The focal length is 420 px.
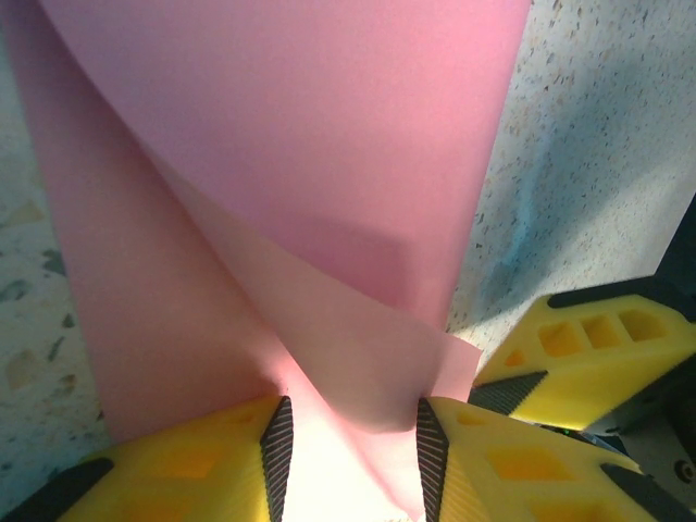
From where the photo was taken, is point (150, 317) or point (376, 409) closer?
point (150, 317)

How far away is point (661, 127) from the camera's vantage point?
232mm

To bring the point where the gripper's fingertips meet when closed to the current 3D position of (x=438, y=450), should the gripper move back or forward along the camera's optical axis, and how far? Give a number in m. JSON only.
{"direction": "back", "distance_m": 0.020}

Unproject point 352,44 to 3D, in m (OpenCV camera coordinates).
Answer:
(0.001, -0.034, 0.067)

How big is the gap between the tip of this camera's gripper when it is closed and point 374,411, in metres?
0.01

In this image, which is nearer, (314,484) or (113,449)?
(113,449)

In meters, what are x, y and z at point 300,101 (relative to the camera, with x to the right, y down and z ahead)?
(-0.007, -0.024, 0.064)

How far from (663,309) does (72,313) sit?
144mm

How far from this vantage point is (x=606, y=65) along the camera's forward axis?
142mm

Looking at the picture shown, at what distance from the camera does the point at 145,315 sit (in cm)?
6.1

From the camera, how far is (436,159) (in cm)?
9.5

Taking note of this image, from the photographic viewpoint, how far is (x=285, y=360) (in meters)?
0.09

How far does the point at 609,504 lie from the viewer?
0.05 meters

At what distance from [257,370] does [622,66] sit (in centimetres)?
16.6

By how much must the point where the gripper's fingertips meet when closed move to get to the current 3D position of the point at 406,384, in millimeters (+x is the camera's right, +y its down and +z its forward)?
(13, -4, 10)

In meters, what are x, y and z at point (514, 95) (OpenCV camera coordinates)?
(0.043, -0.043, 0.108)

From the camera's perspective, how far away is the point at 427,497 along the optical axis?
0.268 feet

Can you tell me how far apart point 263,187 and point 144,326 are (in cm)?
2.7

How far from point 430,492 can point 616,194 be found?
0.675ft

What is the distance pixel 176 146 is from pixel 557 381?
115 millimetres

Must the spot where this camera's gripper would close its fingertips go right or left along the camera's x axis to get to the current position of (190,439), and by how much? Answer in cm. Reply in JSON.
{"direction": "left", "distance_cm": 2.7}

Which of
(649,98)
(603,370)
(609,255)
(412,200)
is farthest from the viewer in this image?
(609,255)

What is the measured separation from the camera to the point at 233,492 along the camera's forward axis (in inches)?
2.19

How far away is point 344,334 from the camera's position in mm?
87

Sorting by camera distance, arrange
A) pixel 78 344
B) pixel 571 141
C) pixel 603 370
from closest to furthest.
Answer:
pixel 78 344 < pixel 603 370 < pixel 571 141

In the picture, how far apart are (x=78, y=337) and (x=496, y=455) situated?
0.06 metres
